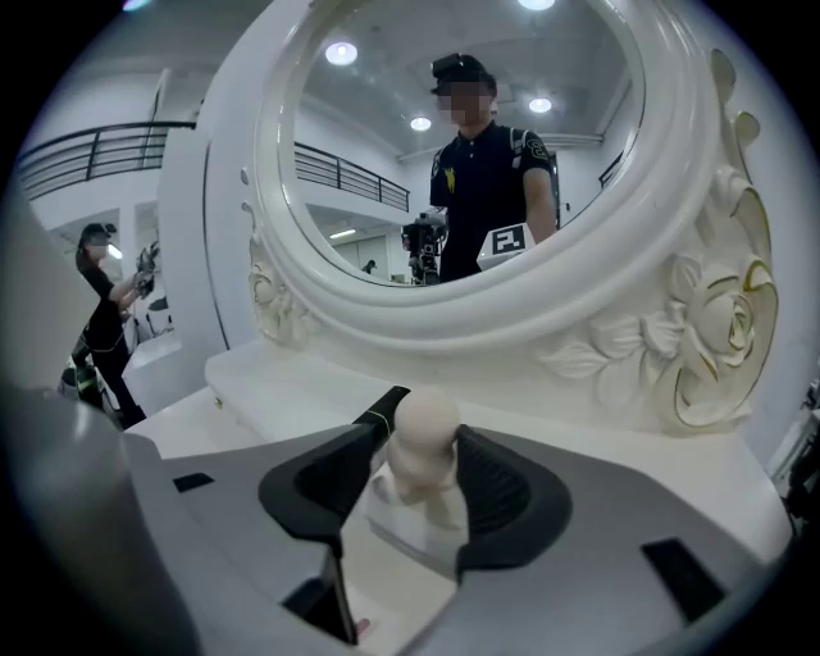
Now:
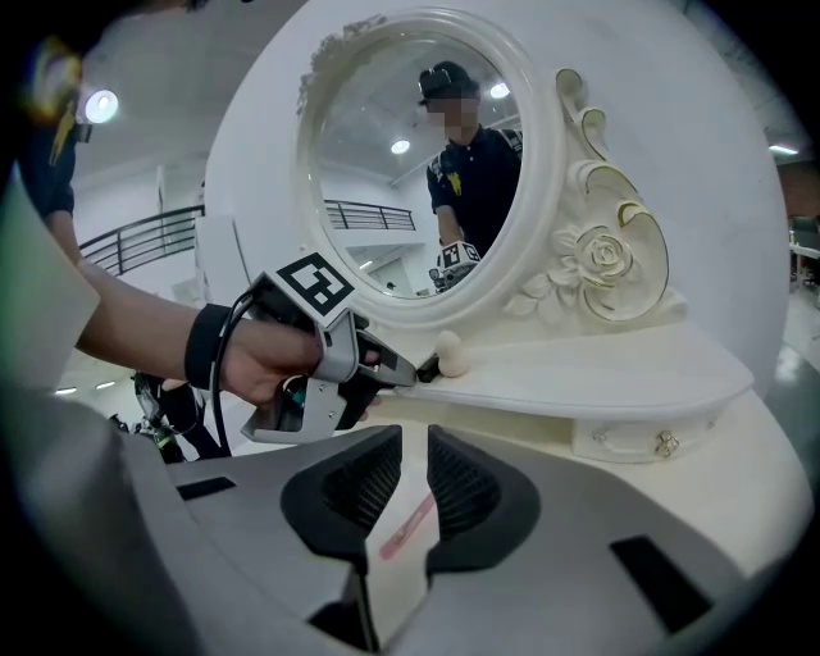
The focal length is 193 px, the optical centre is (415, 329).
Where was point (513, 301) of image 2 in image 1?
[565, 350]
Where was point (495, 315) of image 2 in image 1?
[519, 363]
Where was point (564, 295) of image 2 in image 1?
[649, 366]
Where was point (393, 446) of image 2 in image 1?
on the gripper
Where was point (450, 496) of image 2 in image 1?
on the gripper
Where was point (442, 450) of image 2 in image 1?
on the gripper
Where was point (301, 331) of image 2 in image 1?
out of view
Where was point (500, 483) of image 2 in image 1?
on the gripper
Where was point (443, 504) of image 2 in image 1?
on the gripper
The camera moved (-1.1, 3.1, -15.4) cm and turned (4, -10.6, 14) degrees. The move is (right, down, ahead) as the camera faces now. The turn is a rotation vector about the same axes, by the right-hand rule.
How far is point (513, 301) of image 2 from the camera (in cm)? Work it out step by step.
Same point in image 1: (565, 350)
Lens distortion: too large to triangulate
Depth by eye ≈ 24.4 cm
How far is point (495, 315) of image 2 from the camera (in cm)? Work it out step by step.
Same point in image 1: (519, 363)
Lens distortion: small
Without the rotation = (519, 363) rotated by (-4, 10.6, -14) degrees = (580, 348)
Disparity in x = 580 - 495 = 85 px
Pixels from centre = 580 - 415 = 165 px
Depth = (focal length * move right - pixels from centre * move ahead) / disparity = (193 * (-1.1) - 165 * (-15.4)) / 85 = (-212.3 - (-2541)) / 85 = 2328.7 / 85 = 27.4 cm
